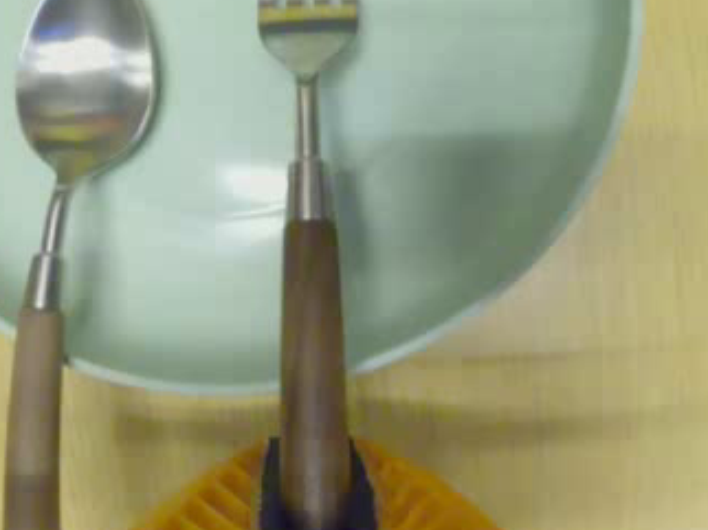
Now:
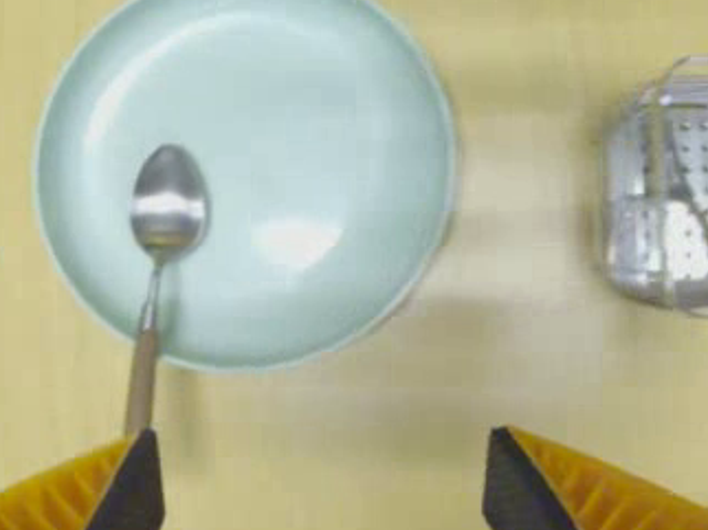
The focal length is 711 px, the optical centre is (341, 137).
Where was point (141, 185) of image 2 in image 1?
[41, 33]
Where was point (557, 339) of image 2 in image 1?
out of view
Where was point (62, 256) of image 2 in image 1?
out of view
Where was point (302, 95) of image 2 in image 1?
out of view
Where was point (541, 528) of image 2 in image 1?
on the gripper
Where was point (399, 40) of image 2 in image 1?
out of view
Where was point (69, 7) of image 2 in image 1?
out of view
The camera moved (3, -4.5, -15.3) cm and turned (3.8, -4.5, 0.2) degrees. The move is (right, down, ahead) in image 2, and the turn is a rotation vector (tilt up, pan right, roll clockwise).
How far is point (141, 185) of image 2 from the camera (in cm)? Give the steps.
Same point in image 1: (41, 33)
Lens distortion: too large to triangulate
Depth by eye ≈ 32.7 cm
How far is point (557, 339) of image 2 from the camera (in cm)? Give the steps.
Same point in image 1: out of view, so can't triangulate
Depth by eye ≈ 30.2 cm
